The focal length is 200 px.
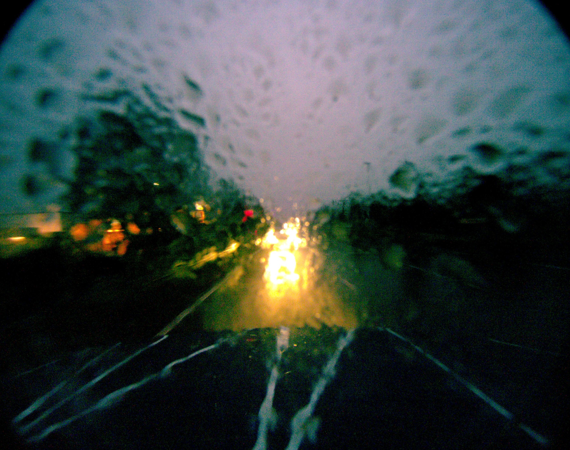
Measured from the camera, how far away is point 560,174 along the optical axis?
33.4 meters

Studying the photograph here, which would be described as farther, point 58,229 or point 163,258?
point 58,229

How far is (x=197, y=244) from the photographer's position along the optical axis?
3647cm

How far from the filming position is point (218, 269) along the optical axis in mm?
8562

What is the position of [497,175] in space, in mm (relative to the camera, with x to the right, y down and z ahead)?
(31181, -7721, 29568)

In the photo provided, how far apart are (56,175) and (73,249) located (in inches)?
273

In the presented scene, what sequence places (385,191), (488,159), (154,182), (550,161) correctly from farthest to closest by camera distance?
(385,191) → (550,161) → (488,159) → (154,182)

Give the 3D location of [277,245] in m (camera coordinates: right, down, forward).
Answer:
(-0.65, 1.34, 14.63)

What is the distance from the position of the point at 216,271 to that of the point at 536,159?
58058mm

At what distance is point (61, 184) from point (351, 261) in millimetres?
10931

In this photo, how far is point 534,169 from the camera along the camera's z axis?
3686cm

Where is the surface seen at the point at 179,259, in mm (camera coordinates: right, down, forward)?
(-11751, 3545, 21998)

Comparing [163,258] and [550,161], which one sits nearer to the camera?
[163,258]

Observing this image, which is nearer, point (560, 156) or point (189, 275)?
point (189, 275)

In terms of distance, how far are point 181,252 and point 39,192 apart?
803 inches

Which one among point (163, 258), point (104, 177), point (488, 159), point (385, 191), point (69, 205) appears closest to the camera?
point (69, 205)

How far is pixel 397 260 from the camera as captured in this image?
16485mm

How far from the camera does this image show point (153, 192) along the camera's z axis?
5.19m

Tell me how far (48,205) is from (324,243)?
15.7 metres

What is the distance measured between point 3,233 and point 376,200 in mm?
92059

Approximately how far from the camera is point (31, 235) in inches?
1301

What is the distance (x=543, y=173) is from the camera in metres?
37.1

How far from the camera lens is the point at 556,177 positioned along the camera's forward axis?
33501 mm
